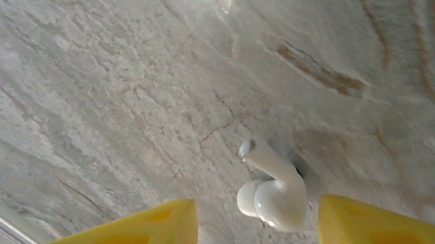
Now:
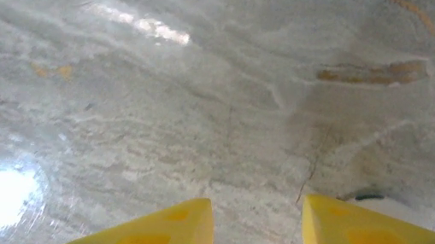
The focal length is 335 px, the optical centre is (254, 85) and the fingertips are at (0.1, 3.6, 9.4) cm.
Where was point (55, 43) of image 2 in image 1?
out of view
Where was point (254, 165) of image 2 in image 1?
[183, 92]
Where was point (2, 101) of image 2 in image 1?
out of view
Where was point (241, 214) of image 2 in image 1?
[148, 127]
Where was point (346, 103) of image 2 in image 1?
[288, 84]
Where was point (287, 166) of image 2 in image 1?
[210, 108]
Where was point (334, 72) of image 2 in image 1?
[294, 54]
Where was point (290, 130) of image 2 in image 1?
[230, 81]
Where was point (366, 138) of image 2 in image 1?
[286, 120]
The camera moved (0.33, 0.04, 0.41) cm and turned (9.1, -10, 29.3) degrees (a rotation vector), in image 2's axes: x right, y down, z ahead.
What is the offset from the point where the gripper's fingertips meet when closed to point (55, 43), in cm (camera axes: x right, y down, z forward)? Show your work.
Same point in image 1: out of view, so can't triangulate
Depth by eye ≈ 8.3 cm
Right of the camera = (x − centre x) × depth ÷ focal length = (55 − 254) × 8.3 ÷ 335 = -4.9 cm
Down from the camera = (y − centre y) × depth ÷ focal length = (43 − 85) × 8.3 ÷ 335 = -1.0 cm
From the fingertips = (right, down, depth) − fingertips = (-4.9, -1.0, 8.3) − (0.1, 3.6, 9.4) = (-5.0, -4.6, -1.1) cm
Would closing now pinch that exact spot? no
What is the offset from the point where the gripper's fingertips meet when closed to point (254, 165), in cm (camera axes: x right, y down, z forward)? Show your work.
Same point in image 1: (183, 92)
Lens distortion: small
With the camera's turn undone = (183, 92) rotated by (-9.1, 10, -29.3) degrees = (265, 163)
Shift in x = 265 − 254 = 11 px
Pixels from centre = 265 − 254 = 11 px
Depth = (focal length × move right − pixels from centre × move ahead) ÷ shift = (335 × 0.33 − 11 × 0.41) ÷ 11 = (110.55 − 4.51) ÷ 11 = 106.04 ÷ 11 = 9.6 cm
Right of the camera = (x − centre x) × depth ÷ focal length = (254 − 254) × 9.6 ÷ 335 = 0.0 cm
Down from the camera = (y − centre y) × depth ÷ focal length = (165 − 85) × 9.6 ÷ 335 = 2.3 cm
From the fingertips = (right, down, depth) − fingertips = (0.0, 2.3, 9.6) − (0.1, 3.6, 9.4) = (-0.1, -1.3, 0.2) cm
Would closing now pinch that exact spot? maybe
